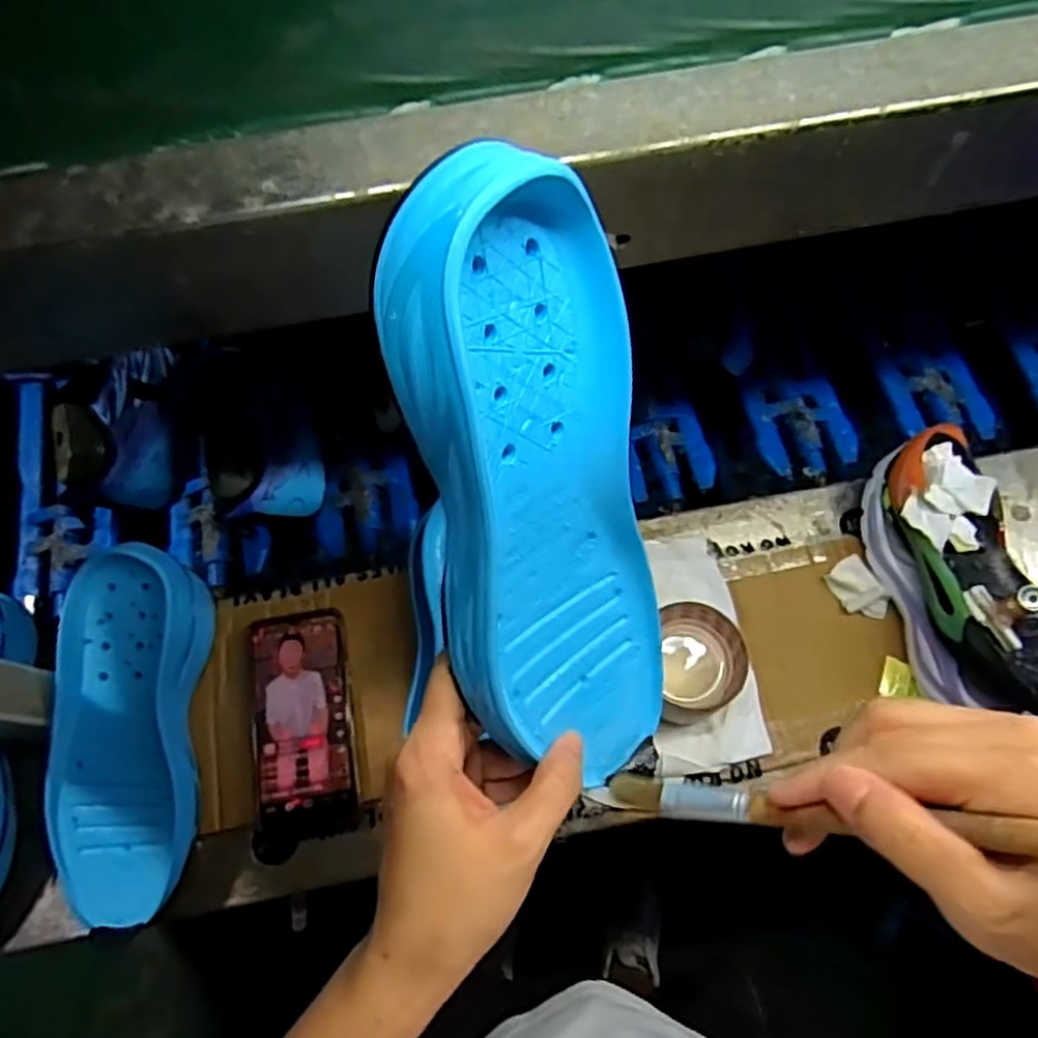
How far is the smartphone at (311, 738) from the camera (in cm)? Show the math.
Edge pixels: (296, 614), (310, 837)
Physical span parallel to the image plane ≈ 17.4 cm
Apparent span = √((310 - 296)² + (837 - 614)²) = 223 px
Focal length ≈ 750 px
Depth = focal length · physical span / apparent span = 750 · 17.4 / 223 = 58.5 cm
